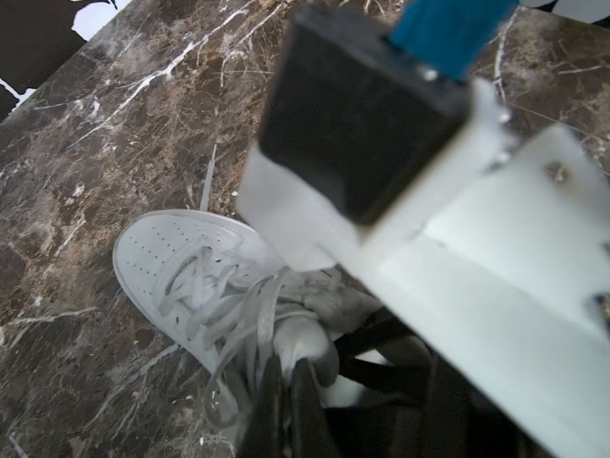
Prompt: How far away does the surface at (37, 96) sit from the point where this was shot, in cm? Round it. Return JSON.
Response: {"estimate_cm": 30}

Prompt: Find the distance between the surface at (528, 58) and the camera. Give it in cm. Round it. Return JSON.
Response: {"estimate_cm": 29}

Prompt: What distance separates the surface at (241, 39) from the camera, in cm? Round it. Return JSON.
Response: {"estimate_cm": 32}

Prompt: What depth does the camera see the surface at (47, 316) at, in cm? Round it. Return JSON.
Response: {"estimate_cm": 22}

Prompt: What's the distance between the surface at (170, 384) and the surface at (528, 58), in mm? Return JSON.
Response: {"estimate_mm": 459}

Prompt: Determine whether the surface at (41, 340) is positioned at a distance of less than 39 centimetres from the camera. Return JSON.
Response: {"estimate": true}

